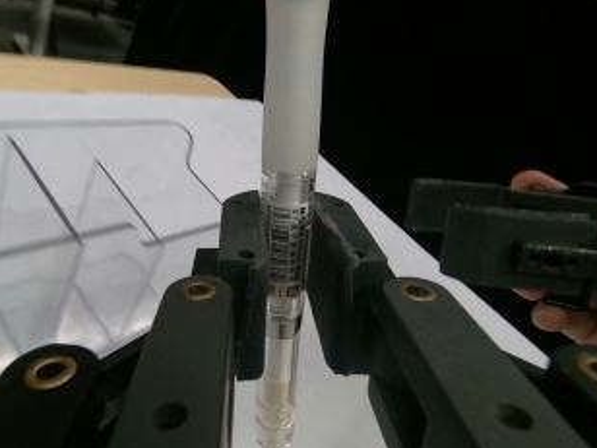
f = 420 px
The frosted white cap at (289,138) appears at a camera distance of 3.5 inches.
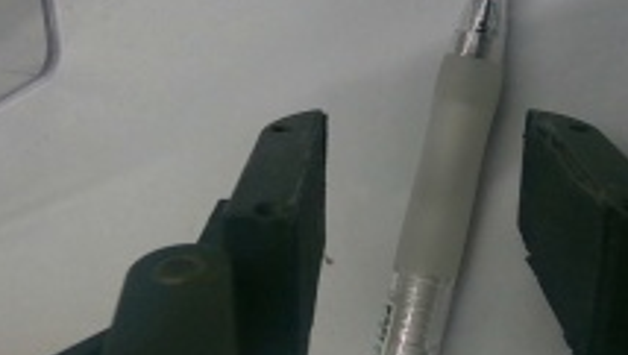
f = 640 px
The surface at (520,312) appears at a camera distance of 4.5 inches.
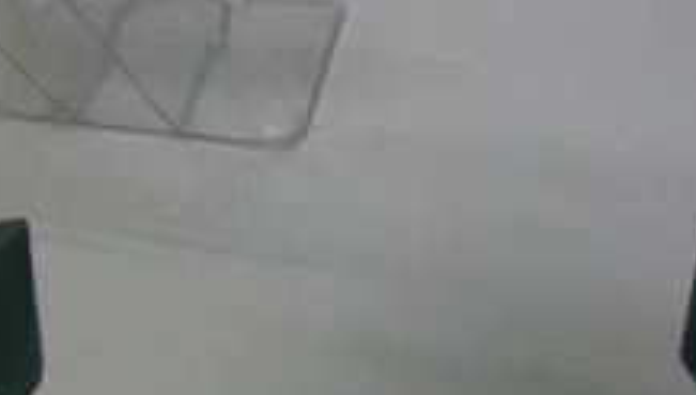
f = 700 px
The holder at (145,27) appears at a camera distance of 6.6 inches.
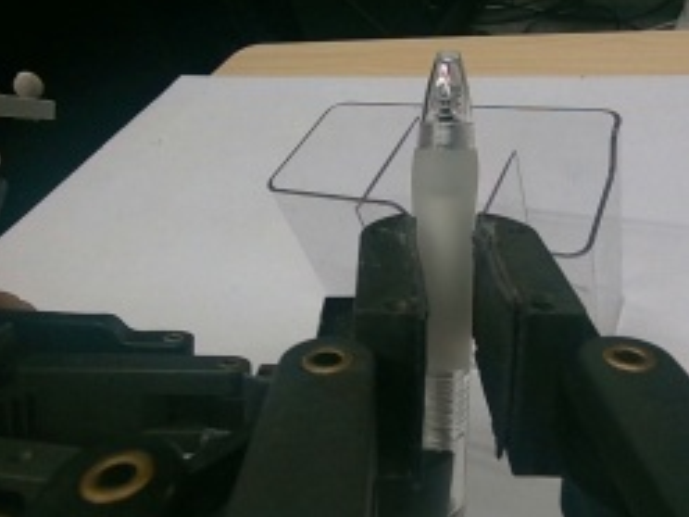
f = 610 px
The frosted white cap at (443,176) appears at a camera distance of 3.4 inches.
